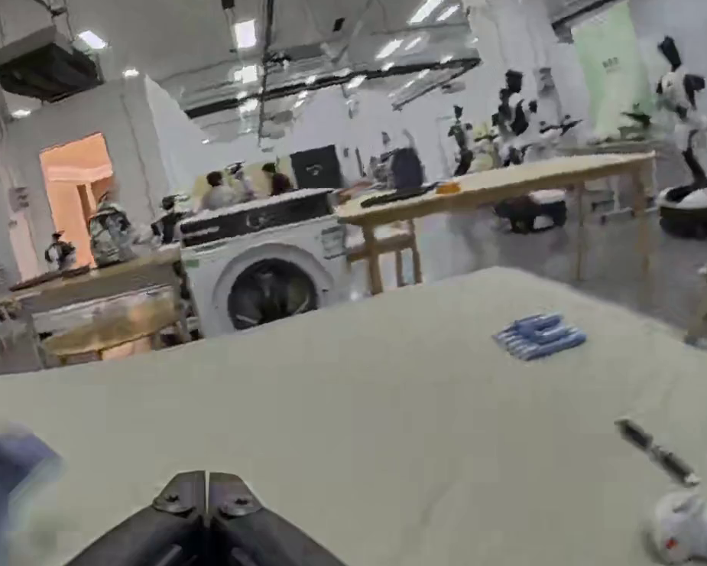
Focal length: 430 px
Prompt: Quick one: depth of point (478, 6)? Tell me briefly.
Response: 19.6 ft.

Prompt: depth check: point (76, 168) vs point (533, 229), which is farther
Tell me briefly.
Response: Farther: point (76, 168)

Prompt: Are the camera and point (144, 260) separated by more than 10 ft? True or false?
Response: false

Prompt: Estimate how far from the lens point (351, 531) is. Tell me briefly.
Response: Roughly 1.3 ft.

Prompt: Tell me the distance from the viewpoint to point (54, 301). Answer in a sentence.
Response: The camera is 4.9 ft from point (54, 301).

